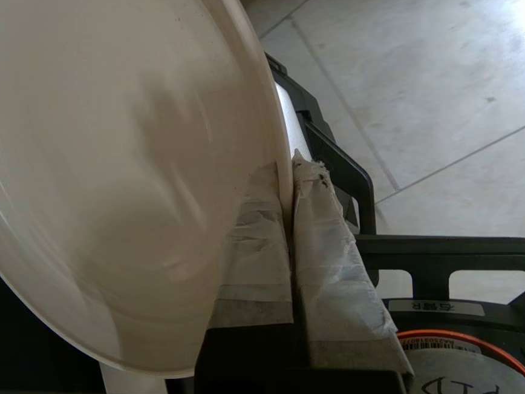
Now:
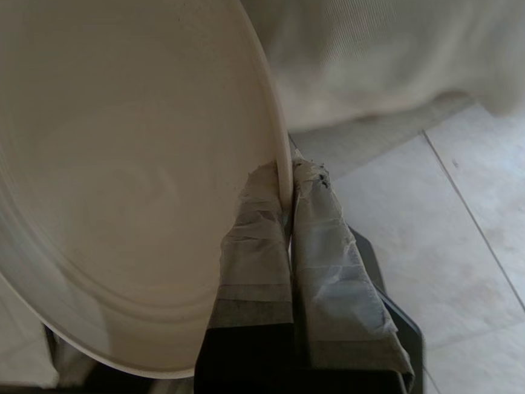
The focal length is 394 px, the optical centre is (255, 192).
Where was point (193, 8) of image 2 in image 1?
out of view
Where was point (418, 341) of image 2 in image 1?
hidden
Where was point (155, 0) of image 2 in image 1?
out of view
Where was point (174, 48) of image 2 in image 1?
out of view
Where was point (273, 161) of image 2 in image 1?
on the gripper
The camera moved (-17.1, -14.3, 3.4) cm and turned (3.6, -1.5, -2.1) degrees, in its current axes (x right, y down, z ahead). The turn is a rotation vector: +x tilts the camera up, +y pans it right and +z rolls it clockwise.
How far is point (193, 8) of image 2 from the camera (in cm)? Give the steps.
Match in image 1: out of view, so can't triangulate
Estimated depth ≈ 13.8 cm
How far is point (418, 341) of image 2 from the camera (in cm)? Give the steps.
Match in image 1: hidden, so can't triangulate
Estimated depth ≈ 45.6 cm
